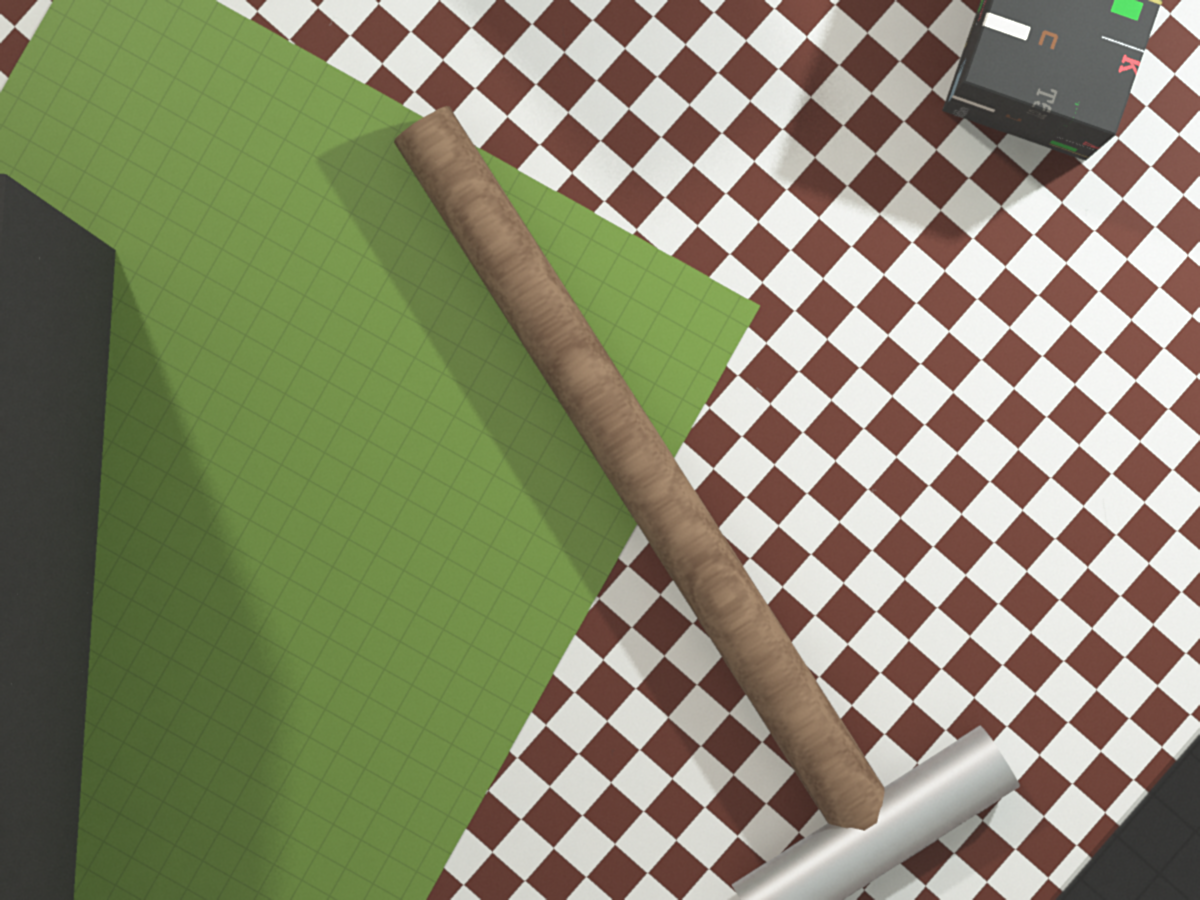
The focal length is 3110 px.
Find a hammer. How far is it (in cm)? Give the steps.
Position in the image: (703, 558)
Edge pixels: (418, 121), (896, 865)
Apparent size = sqrt((896 - 418)^2 + (865 - 121)^2) = 884 px
Physical size: about 32.8 cm
Distance = focal length * physical size / apparent size = 3110 * 32.8 / 884 = 115.4 cm
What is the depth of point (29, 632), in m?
1.046
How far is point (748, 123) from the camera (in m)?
1.183
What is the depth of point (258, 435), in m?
1.177
